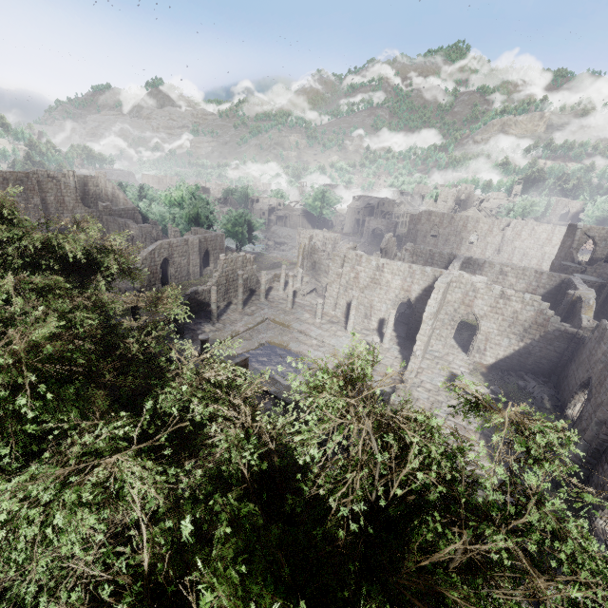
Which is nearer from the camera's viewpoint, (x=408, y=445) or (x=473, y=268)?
(x=408, y=445)

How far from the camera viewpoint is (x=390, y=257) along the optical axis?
44.2 metres

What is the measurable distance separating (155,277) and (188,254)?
5.59 metres

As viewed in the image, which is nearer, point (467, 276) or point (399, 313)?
point (467, 276)

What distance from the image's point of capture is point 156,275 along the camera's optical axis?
37531 mm

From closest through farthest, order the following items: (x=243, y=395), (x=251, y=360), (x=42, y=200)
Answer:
(x=243, y=395) < (x=251, y=360) < (x=42, y=200)

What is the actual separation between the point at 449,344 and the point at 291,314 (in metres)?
14.8

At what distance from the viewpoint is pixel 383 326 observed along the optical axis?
2944 centimetres

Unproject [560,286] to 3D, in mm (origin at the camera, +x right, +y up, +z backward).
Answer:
(24305, 1668, -28859)

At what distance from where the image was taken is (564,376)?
70.1 feet

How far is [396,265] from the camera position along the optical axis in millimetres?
27047

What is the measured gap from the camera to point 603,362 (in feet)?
54.3

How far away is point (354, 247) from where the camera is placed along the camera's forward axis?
3178 cm

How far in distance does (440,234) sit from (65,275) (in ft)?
233

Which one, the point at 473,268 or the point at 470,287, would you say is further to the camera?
the point at 473,268

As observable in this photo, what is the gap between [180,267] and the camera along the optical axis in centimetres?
4041

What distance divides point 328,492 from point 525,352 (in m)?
25.6

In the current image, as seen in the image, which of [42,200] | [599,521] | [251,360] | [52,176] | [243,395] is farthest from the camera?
[52,176]

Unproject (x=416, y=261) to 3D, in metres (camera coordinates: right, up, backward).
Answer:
(13.11, 4.92, -35.41)

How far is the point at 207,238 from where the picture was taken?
141ft

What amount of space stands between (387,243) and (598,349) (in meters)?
26.0

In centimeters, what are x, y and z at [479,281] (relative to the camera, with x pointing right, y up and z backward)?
(1382, 176, -2397)

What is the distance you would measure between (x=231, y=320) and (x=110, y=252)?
13115mm
